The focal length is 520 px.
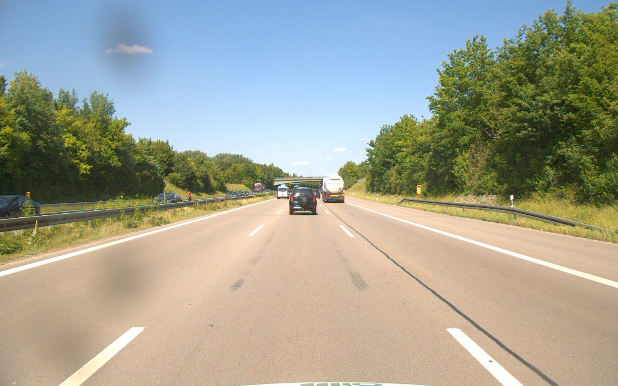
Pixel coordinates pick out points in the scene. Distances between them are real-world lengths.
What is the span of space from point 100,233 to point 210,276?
1028cm

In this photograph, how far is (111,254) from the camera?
12657 millimetres

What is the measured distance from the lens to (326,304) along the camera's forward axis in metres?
7.09

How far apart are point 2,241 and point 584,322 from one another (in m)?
13.2

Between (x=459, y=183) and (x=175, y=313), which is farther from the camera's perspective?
(x=459, y=183)

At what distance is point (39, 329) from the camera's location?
5.77 m

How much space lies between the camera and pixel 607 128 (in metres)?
24.6

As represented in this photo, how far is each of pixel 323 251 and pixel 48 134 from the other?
57.0 m

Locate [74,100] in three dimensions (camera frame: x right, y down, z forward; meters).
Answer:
(-33.42, -11.81, 72.39)

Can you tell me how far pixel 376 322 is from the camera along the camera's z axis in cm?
610

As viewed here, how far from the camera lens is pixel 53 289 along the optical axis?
26.7ft

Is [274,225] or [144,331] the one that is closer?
[144,331]

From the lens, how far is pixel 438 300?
7.45m

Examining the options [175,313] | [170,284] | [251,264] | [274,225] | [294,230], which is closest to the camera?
[175,313]

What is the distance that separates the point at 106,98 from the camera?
76.9 metres

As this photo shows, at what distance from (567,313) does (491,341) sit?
1.88 m

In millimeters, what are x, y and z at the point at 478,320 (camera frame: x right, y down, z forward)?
(1978, 1493, 6234)

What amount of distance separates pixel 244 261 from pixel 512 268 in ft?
18.4

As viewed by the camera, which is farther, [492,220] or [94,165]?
[94,165]

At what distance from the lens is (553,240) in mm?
16154

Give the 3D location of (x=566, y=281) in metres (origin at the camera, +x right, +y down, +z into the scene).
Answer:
(4.33, 1.50, 8.91)

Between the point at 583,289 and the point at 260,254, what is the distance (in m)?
7.04

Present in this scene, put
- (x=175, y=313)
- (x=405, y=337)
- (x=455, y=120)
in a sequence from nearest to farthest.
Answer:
(x=405, y=337) < (x=175, y=313) < (x=455, y=120)
